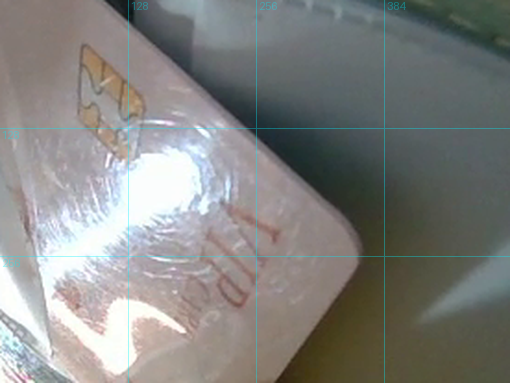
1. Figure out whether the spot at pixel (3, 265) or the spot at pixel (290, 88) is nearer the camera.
The spot at pixel (290, 88)
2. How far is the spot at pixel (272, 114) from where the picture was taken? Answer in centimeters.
Roughly 6.5 cm
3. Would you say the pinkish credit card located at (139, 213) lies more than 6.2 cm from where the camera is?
Yes
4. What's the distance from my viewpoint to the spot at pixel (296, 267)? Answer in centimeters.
Roughly 6.7 cm
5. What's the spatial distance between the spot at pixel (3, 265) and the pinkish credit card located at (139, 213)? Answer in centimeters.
Roughly 5.0 cm
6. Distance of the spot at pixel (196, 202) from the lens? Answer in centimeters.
Roughly 7.1 cm
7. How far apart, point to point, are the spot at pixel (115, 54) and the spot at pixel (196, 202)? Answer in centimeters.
Roughly 1.6 cm
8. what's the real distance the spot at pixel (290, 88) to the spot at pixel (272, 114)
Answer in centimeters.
Roughly 0.4 cm
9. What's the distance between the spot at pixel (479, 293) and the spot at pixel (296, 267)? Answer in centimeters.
Roughly 1.6 cm
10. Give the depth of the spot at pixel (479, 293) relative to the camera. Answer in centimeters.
Roughly 6.2 cm
